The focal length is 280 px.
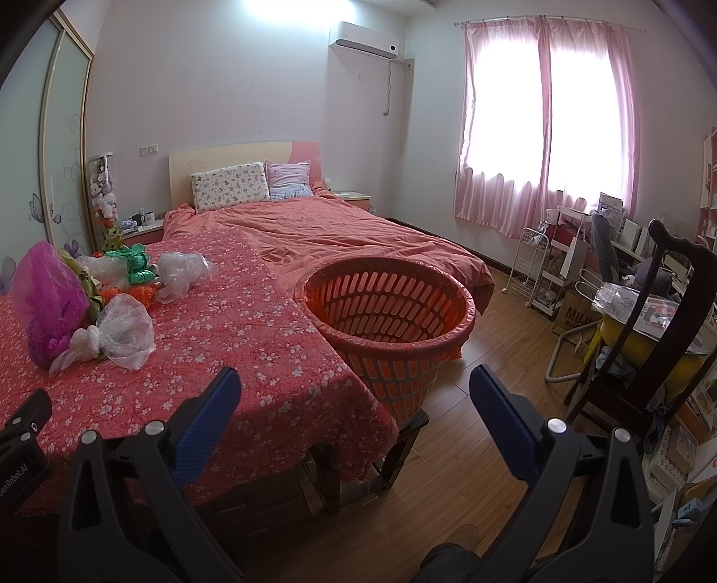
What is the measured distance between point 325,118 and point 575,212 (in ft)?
8.133

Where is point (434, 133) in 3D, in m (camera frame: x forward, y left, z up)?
(2.623, -0.854, 1.791)

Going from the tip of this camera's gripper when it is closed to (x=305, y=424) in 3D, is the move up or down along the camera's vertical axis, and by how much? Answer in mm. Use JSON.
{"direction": "down", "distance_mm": 70}

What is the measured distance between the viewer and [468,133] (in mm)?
2235

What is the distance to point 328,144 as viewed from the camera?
262.7 centimetres

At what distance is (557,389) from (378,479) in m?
1.040

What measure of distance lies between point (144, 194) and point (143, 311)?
2.479 meters

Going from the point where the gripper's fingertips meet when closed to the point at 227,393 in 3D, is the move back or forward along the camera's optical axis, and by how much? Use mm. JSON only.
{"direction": "back", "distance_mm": 37}

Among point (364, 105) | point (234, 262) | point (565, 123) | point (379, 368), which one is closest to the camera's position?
point (379, 368)

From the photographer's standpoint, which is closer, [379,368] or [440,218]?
[379,368]

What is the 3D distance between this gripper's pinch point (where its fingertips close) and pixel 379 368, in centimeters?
20.4

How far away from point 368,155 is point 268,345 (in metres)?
3.205

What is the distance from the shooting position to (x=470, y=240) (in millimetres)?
2637

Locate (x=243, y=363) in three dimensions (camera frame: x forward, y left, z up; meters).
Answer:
(0.203, 0.092, -0.056)

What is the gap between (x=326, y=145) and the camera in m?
2.624

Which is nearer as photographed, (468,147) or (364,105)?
(468,147)

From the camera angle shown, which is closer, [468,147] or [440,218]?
[468,147]

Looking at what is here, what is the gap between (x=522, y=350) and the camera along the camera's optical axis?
1388 mm

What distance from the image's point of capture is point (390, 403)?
37.1 centimetres

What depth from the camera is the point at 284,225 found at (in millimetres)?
1635

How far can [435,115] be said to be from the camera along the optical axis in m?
2.517

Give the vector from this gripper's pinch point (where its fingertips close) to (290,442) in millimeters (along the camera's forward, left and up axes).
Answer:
(77, 58, -90)

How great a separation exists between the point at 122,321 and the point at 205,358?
110 millimetres

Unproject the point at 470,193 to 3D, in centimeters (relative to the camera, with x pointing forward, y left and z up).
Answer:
(244.4, -111.7, 99.9)

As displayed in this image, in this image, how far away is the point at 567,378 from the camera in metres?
1.035

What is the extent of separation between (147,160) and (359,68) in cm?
240.3

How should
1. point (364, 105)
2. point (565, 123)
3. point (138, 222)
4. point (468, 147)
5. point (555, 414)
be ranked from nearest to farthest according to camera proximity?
point (555, 414)
point (565, 123)
point (138, 222)
point (468, 147)
point (364, 105)
